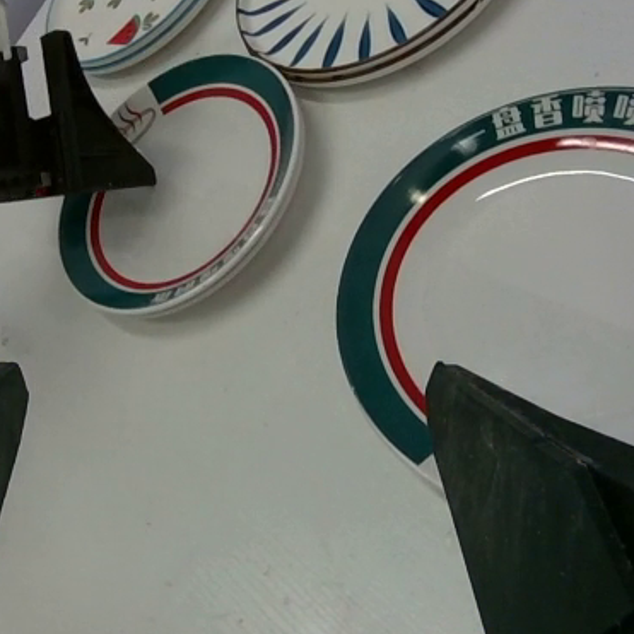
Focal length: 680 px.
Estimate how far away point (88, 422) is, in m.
0.433
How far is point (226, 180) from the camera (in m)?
0.446
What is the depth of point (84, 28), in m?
0.616
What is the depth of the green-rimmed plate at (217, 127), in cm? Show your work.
Actual size ≈ 19.1 cm
Opposite edges: (114, 311), (256, 60)
Size in the image = sqrt((256 - 114)^2 + (311 - 60)^2) = 288 px
Distance from the camera = focal length * actual size / size in the image = 680 * 19.1 / 288 = 45.1 cm
